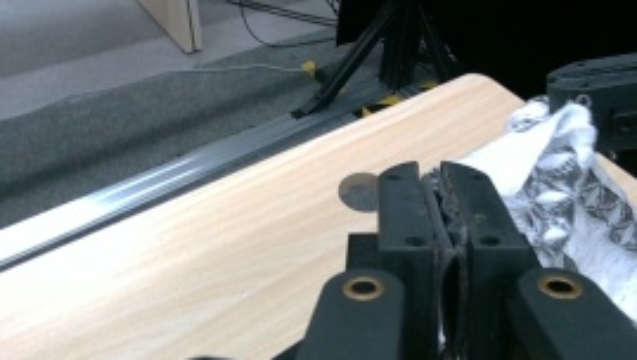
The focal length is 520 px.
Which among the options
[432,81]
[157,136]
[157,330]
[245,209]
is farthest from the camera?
[432,81]

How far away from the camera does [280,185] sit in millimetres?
473

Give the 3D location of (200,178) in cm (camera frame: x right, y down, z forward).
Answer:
(-28.7, -0.4, 132.5)

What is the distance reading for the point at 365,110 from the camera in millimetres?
1539

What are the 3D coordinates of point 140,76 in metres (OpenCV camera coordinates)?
(-0.518, -0.307, 1.595)

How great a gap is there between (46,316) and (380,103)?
1285 mm

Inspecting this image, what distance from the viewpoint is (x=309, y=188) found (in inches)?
18.59

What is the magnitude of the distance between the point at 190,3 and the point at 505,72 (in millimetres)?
944

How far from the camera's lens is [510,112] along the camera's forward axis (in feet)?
1.84

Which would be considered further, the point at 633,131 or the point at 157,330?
the point at 157,330

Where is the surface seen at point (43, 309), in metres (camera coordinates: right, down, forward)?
(-0.188, 0.089, 0.384)

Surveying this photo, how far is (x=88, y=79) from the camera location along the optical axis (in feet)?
5.15

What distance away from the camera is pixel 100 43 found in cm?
169.9

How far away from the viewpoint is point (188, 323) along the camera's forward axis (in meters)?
0.38

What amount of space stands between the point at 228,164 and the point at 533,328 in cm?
132.8

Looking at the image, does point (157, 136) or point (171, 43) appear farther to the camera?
point (171, 43)

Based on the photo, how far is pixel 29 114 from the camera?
1454 mm

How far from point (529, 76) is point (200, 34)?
1.02 metres

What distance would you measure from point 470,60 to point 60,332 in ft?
4.18

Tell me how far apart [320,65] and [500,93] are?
3.794 ft

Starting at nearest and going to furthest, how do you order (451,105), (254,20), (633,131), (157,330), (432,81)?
1. (633,131)
2. (157,330)
3. (451,105)
4. (432,81)
5. (254,20)

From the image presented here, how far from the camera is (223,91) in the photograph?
1.57 metres

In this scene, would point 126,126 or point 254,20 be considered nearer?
point 126,126
